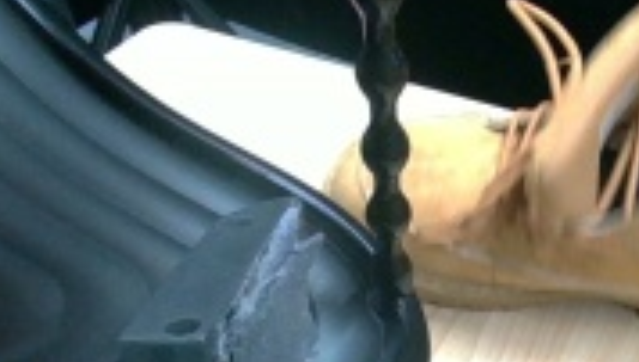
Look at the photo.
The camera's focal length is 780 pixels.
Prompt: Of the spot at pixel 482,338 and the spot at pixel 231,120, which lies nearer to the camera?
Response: The spot at pixel 482,338 is closer.

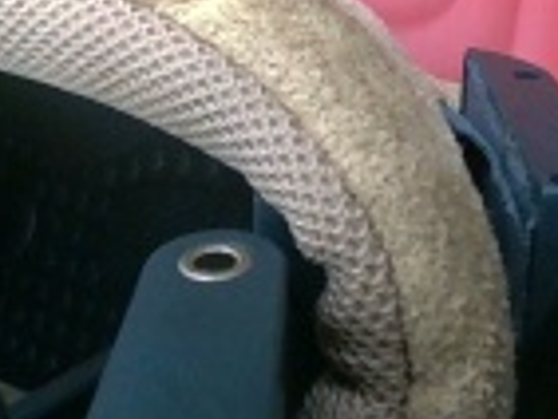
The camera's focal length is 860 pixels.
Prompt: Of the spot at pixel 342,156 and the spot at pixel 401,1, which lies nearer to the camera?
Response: The spot at pixel 342,156 is closer.

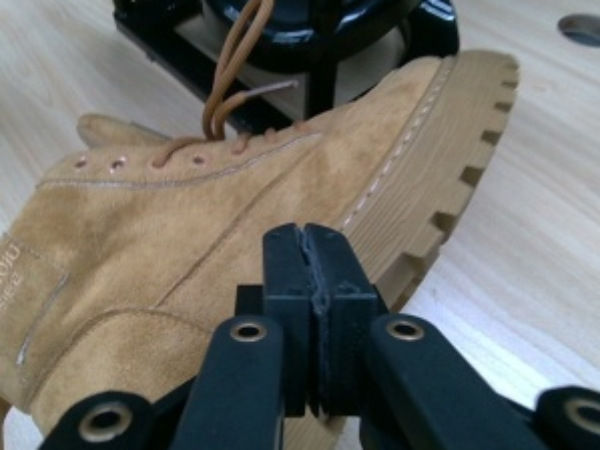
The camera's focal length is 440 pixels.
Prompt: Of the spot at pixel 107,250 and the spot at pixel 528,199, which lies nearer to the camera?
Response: The spot at pixel 107,250 is closer.

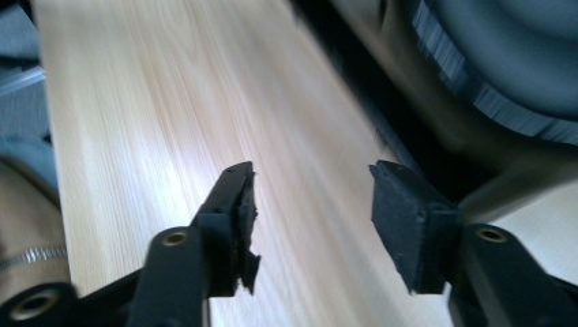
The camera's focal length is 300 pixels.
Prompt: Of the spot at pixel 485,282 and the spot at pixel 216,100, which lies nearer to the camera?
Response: The spot at pixel 485,282 is closer.

